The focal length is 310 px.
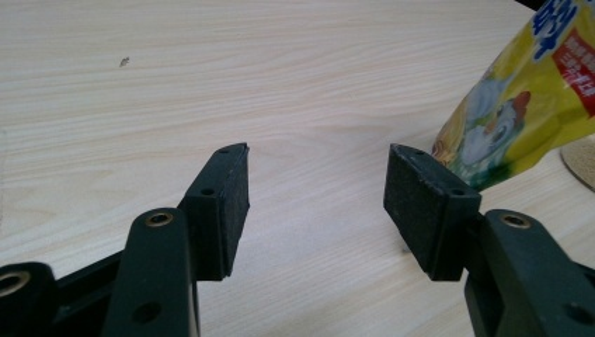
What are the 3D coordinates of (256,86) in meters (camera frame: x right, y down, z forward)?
(-0.037, -0.073, 0.270)

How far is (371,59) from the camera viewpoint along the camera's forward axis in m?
0.338

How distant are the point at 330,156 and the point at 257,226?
0.265 ft

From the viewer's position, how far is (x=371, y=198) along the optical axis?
0.208 m

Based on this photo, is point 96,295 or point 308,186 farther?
point 308,186

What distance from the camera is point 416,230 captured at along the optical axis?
90 millimetres

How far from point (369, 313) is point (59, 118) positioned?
236 millimetres

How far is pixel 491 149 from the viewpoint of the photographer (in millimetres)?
135

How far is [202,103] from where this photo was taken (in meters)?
0.244

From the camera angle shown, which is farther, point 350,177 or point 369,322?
point 350,177

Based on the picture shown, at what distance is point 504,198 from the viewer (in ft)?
0.750

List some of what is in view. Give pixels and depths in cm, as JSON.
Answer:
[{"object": "pouch", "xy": [521, 106], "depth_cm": 12.9}]

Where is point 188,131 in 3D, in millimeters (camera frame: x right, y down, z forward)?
(-79, -27, 221)

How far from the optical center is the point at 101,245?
0.158 metres

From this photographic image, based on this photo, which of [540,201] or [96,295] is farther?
[540,201]

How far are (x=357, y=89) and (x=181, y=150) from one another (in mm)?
174

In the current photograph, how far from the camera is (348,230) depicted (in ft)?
0.617

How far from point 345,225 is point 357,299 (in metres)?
0.045
